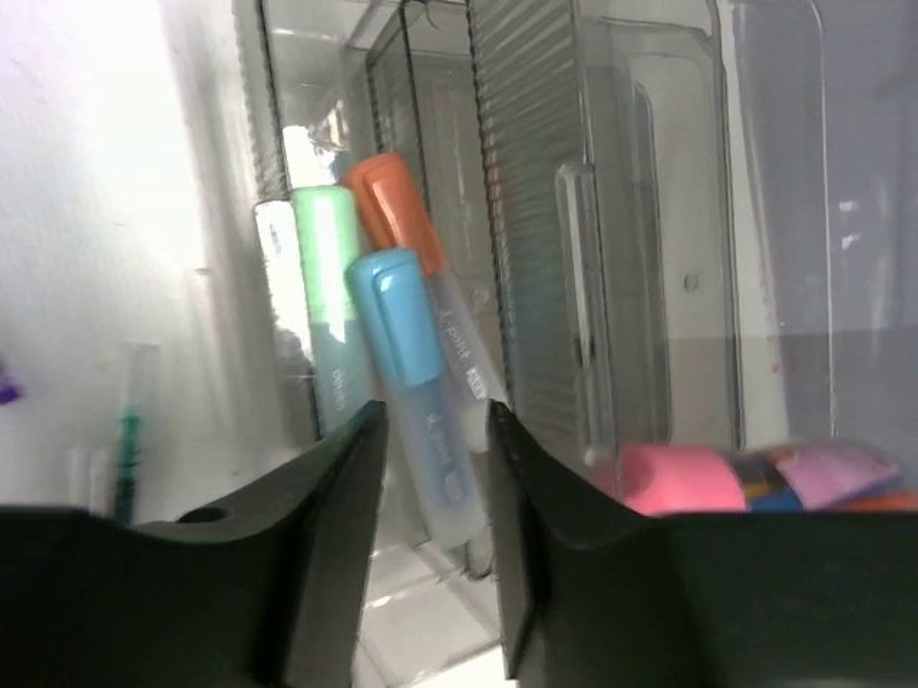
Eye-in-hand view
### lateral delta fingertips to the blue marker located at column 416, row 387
left: 0.9 centimeters

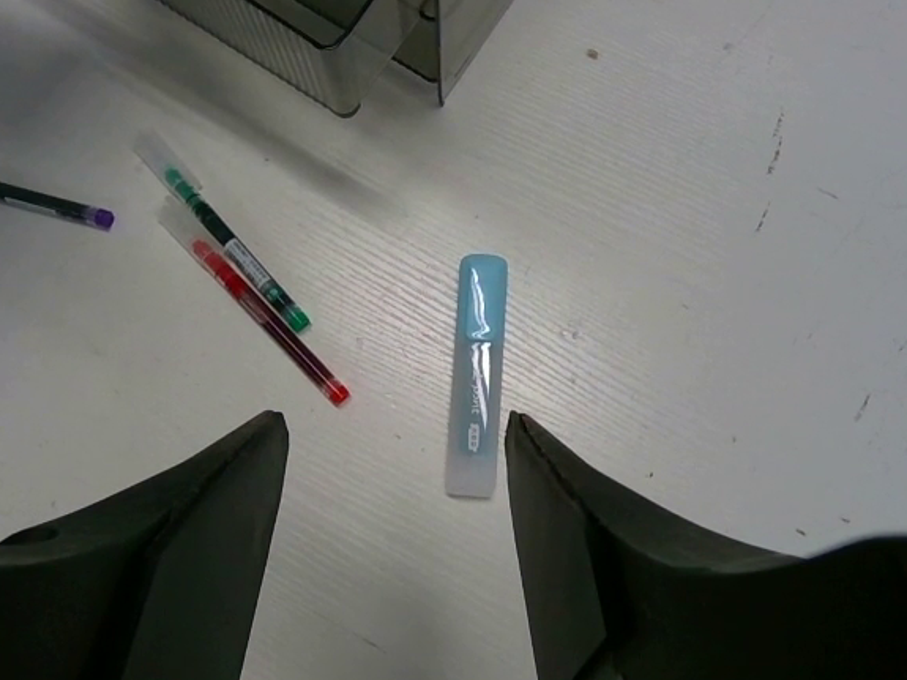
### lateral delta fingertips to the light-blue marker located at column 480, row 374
right: 3.4 centimeters

